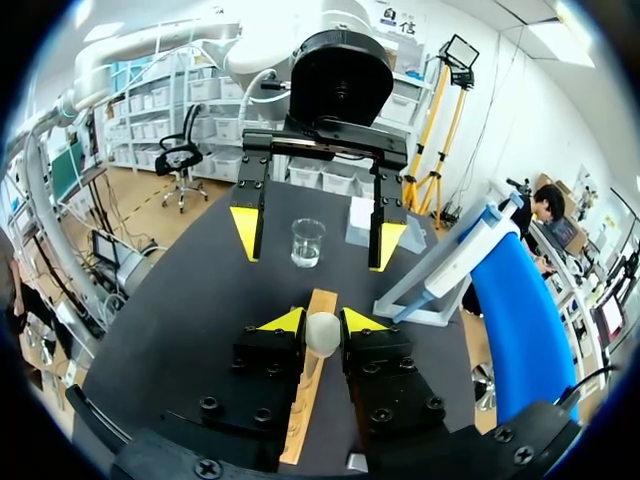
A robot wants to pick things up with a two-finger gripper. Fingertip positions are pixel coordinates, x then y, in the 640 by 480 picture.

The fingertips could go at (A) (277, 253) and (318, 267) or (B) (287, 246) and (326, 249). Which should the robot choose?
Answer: B

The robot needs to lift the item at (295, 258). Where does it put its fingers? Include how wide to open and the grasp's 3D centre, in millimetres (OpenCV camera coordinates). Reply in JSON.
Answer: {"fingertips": [[286, 238], [327, 243]], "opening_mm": 84, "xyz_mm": [-34, 15, 424]}

